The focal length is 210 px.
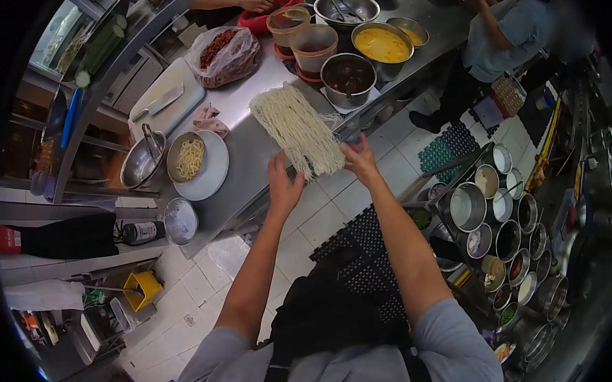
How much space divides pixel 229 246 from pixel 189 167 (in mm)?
644

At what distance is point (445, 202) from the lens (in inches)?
23.63

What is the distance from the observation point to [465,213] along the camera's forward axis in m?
0.576

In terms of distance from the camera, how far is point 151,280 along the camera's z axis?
1.428m

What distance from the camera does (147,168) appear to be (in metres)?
0.657

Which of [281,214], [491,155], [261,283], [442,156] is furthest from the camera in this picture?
[442,156]

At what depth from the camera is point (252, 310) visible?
36.2 centimetres

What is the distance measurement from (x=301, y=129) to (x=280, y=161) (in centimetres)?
13.9

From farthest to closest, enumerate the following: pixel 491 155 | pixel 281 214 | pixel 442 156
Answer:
1. pixel 442 156
2. pixel 491 155
3. pixel 281 214

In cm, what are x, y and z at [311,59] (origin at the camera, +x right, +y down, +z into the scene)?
(1.3, -38.4, 52.9)

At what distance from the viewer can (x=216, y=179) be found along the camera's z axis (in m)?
0.590

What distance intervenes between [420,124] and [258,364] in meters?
1.633

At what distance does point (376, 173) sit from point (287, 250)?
3.556 feet

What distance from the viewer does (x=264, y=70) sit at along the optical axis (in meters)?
0.668

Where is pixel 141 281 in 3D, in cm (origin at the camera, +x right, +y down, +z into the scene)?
(-148.5, 78.7, 132.1)

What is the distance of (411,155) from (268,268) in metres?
1.303

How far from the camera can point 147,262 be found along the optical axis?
146.6 centimetres

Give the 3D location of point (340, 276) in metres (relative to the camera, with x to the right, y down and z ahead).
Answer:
(0.228, 0.574, 1.320)

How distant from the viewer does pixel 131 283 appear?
123.5cm

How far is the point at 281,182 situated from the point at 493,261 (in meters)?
0.692

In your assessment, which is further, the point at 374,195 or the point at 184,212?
the point at 184,212

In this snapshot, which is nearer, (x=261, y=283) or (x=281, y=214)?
(x=261, y=283)

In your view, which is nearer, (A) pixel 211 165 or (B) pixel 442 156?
(A) pixel 211 165
